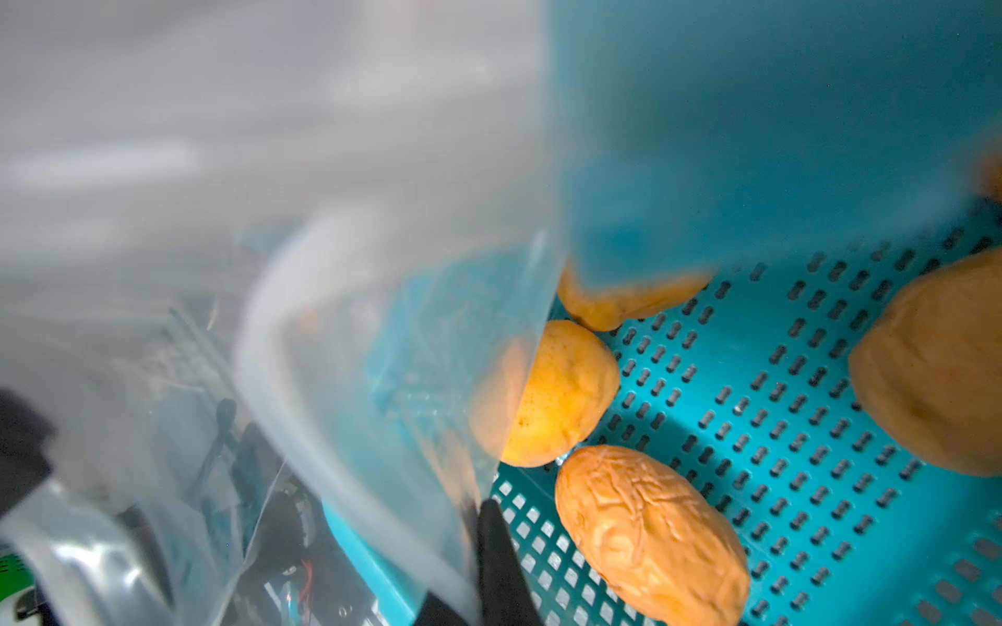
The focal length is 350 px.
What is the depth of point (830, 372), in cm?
16.8
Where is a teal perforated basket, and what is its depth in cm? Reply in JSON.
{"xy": [871, 536], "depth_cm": 15.8}
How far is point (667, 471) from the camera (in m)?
0.167
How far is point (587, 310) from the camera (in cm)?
18.5
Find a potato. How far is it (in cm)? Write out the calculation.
Position in the image: (666, 553)
Opposite edges: (608, 585), (698, 493)
Size in the image = sqrt((698 - 608)^2 + (585 - 493)^2) = 129 px
Physical size: about 5.8 cm
Distance = focal length * physical size / size in the image = 350 * 5.8 / 129 = 15.7 cm
